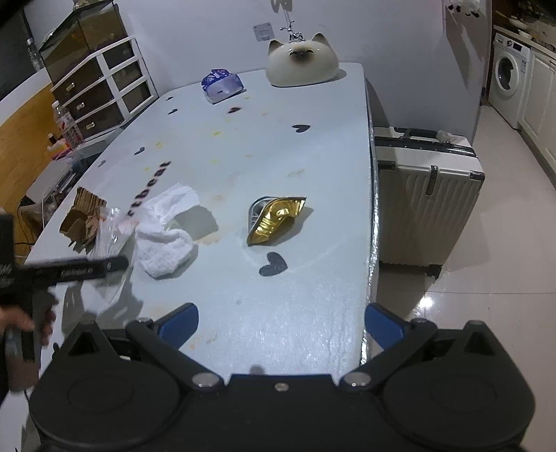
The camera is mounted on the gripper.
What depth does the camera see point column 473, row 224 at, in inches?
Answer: 40.9
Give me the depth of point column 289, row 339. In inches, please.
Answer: 7.9
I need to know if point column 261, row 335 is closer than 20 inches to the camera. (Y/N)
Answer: Y.
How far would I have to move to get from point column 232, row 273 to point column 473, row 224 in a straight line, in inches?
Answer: 50.3
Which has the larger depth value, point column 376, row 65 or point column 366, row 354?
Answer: point column 376, row 65
